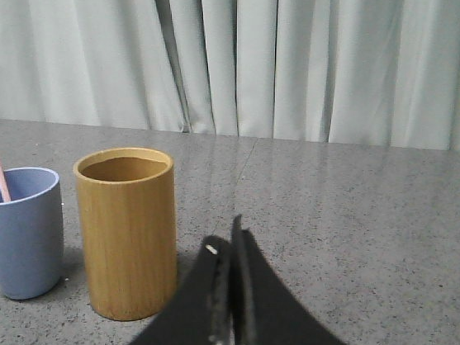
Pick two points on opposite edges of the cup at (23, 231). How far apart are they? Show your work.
Actual size ≈ 12.1 cm
Opposite edges: (4, 171), (44, 292)
Size in pixels = sqrt((44 - 4)^2 + (292 - 171)^2) = 127 px
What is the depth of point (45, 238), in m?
0.363
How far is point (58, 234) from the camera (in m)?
0.381
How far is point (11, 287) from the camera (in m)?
0.367
